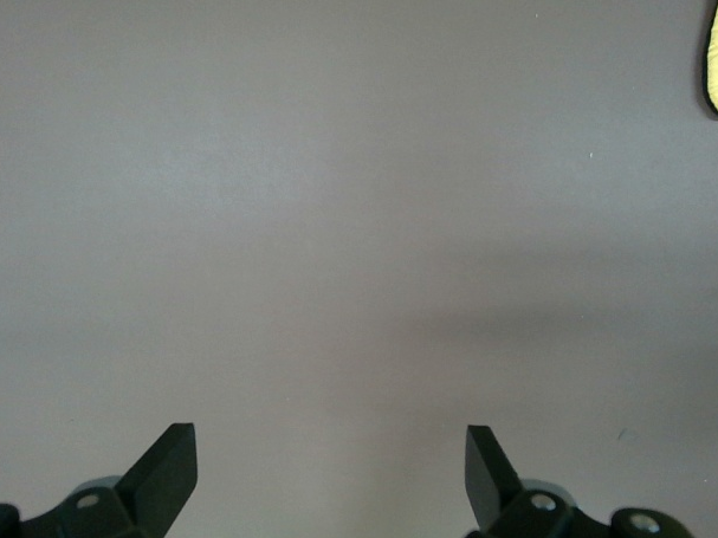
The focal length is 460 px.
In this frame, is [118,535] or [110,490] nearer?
[118,535]

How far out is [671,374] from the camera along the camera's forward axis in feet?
1.992

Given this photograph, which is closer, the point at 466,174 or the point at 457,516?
the point at 466,174

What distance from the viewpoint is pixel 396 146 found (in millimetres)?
574

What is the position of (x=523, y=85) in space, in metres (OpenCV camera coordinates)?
(0.201, -0.224, 0.562)

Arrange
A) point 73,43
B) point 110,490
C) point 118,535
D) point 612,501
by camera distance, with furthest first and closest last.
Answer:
1. point 612,501
2. point 73,43
3. point 110,490
4. point 118,535

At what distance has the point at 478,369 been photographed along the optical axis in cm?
61.1

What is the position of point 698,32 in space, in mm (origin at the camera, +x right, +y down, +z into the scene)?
(406, -283, 550)

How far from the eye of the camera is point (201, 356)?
617 millimetres

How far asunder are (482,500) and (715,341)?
0.641 metres

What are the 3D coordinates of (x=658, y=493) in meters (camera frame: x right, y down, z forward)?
(0.421, 0.316, 0.630)

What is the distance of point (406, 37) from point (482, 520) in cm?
55.4

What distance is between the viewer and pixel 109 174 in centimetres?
58.7

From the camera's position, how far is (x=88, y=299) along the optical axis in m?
0.610

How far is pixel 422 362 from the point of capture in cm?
61.1

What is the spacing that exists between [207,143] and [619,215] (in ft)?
1.738

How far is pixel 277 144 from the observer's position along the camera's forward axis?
577mm

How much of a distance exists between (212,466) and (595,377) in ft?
1.782

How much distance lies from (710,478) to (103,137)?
0.934 metres

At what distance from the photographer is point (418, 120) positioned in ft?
1.868

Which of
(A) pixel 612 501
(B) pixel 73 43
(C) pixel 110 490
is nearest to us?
(C) pixel 110 490

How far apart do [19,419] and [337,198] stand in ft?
1.786
